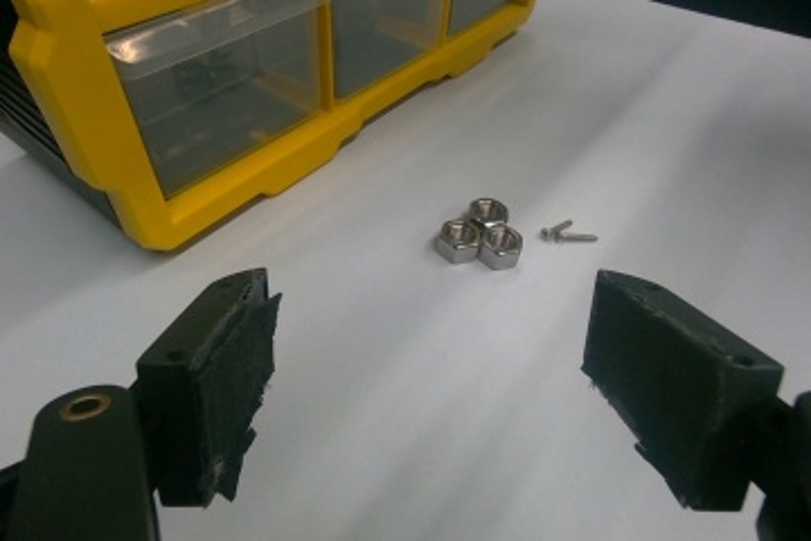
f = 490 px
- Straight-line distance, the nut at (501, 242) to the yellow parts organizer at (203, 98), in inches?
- Somewhere around 6 in.
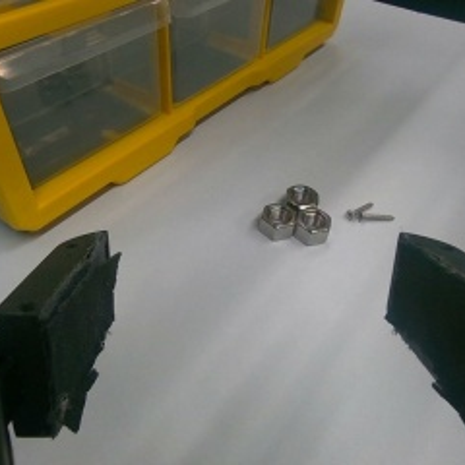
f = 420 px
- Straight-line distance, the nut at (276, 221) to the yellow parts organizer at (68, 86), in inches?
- Somewhere around 6 in.
